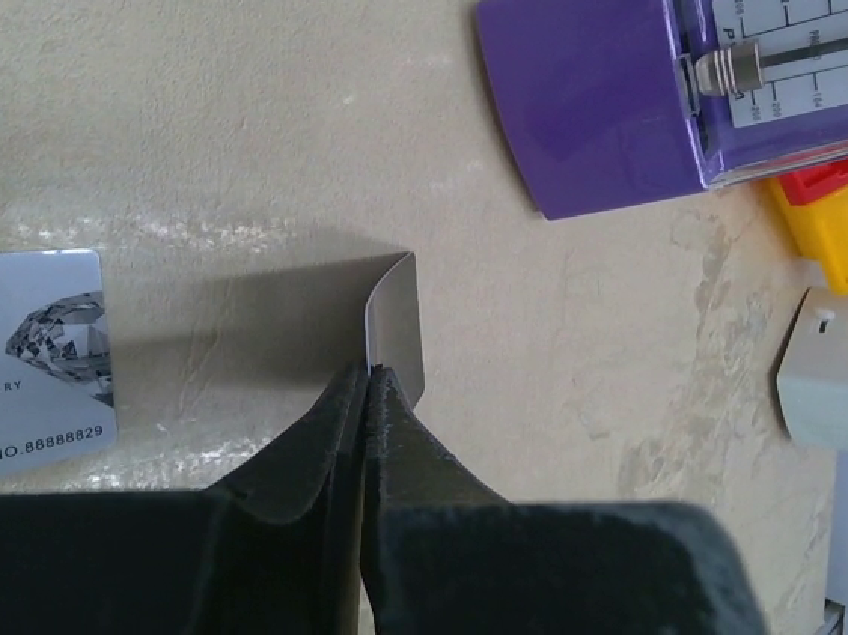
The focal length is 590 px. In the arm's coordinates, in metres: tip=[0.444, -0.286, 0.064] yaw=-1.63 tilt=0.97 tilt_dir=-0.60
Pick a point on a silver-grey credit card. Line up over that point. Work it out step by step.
Silver-grey credit card: at (11, 379)
Where the gripper would land: (284, 348)
Offset right in the picture ≈ -0.073 m
Offset up in the picture ≈ 0.000 m
Picture right, in the arm's axes = (cos(yaw), sin(yaw)) = (cos(-1.63), sin(-1.63)) = (-0.059, -0.998)
Picture up, in the arm's axes = (-sin(yaw), cos(yaw)) = (0.998, -0.059)
Move = offset right · picture right + offset up · picture up = -0.073 · (-0.059, -0.998) + 0.000 · (0.998, -0.059) = (0.004, 0.073) m
Target = tip + move = (0.444, -0.286) + (0.004, 0.073) = (0.448, -0.213) m
Distance to move = √(0.004² + 0.073²) = 0.073 m
Lined up before the move (within 0.02 m)? 0.073 ≥ 0.02, so no
